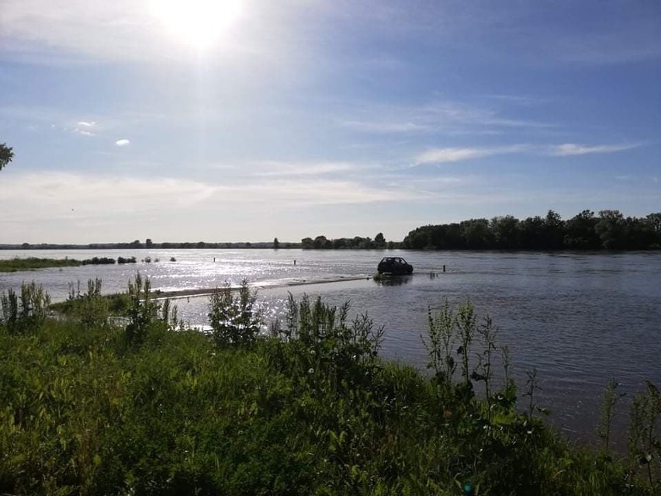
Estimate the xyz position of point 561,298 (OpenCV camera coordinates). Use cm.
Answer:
(1376, 301, 3092)

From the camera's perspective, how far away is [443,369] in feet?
37.8

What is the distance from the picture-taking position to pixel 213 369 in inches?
320

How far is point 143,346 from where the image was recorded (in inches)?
392

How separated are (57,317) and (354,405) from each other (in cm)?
1288

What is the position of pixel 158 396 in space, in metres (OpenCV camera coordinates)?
(-2.11, 1.82, 6.36)

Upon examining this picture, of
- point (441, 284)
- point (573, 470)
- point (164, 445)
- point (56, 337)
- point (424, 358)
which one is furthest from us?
point (441, 284)

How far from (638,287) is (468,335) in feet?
121

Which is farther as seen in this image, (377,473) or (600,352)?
(600,352)

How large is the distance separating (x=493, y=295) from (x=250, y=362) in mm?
26786

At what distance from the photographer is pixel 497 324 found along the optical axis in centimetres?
2052

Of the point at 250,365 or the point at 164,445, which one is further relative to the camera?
the point at 250,365

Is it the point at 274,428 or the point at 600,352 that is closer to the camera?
the point at 274,428

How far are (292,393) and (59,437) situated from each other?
119 inches

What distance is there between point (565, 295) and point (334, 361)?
2868 centimetres

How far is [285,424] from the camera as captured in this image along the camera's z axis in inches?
224

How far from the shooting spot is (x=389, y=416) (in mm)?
7176

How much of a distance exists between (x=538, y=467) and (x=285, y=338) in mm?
6984

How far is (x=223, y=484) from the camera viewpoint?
4.19 m

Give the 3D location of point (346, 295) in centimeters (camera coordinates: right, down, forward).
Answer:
(104, 311, 3406)

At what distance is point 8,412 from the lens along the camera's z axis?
560 cm

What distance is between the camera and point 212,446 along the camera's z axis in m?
4.76

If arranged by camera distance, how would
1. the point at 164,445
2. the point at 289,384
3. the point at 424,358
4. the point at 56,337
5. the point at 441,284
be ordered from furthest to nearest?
the point at 441,284 → the point at 424,358 → the point at 56,337 → the point at 289,384 → the point at 164,445
